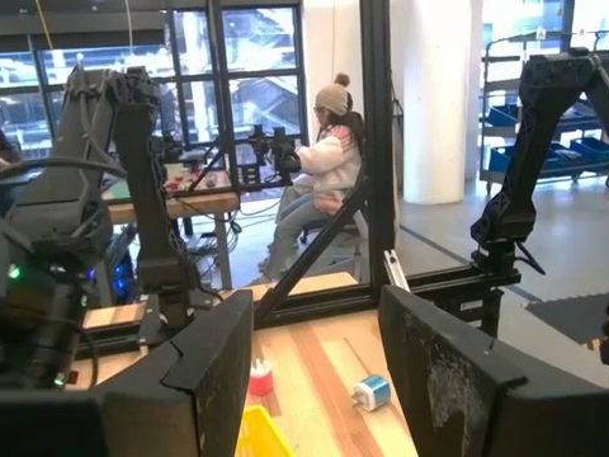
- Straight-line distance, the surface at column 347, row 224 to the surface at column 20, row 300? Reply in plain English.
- The direct distance between the surface at column 347, row 224 and the surface at column 20, row 300 works out to 1.7 feet.
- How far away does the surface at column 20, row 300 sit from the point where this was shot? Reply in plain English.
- The surface at column 20, row 300 is at a depth of 0.8 feet.
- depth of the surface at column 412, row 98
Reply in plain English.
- The distance between the lens and the surface at column 412, row 98 is 13.5 feet.
